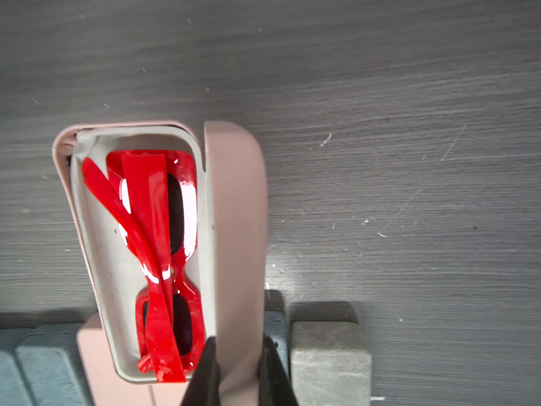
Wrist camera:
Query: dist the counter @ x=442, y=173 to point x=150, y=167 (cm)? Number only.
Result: 20.9
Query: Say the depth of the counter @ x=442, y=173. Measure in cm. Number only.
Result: 20.7
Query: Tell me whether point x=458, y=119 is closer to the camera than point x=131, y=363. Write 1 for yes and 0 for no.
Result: 0
